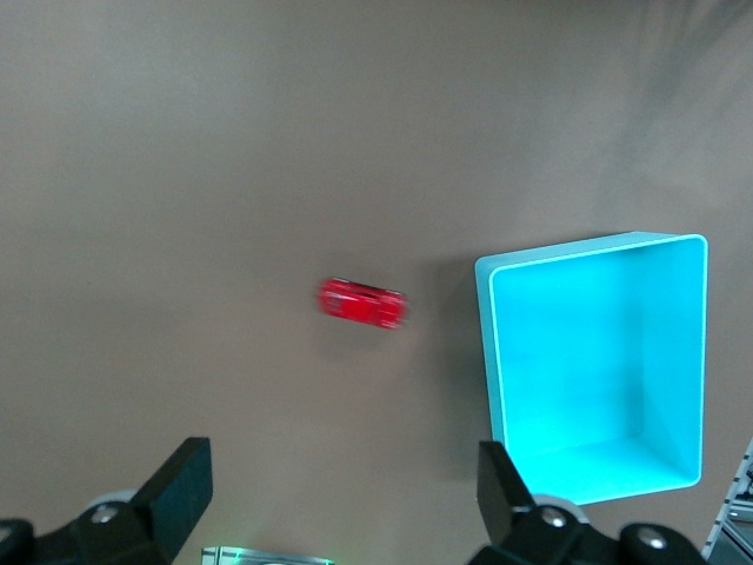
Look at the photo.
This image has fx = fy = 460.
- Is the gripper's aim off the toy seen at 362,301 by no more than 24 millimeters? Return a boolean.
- true
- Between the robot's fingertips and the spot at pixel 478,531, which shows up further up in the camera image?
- the robot's fingertips
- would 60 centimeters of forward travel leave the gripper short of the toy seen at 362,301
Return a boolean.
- false
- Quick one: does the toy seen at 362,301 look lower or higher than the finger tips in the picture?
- higher
